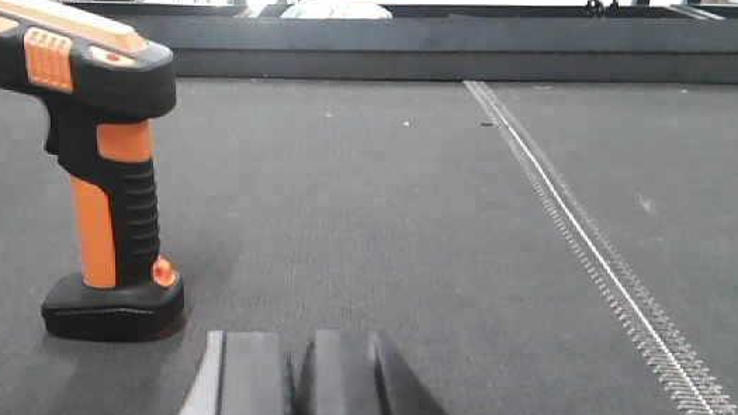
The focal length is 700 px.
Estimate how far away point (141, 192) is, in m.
0.365
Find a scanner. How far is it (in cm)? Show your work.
Pixel: (100, 162)
Edges: (53, 1), (123, 340)
Apparent size = sqrt((123 - 53)^2 + (340 - 1)^2) = 346 px
Physical size ≈ 18.0 cm
Depth = focal length * physical size / apparent size = 700 * 18.0 / 346 = 36.4 cm
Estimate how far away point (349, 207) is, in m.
0.551
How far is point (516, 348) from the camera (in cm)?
37.7
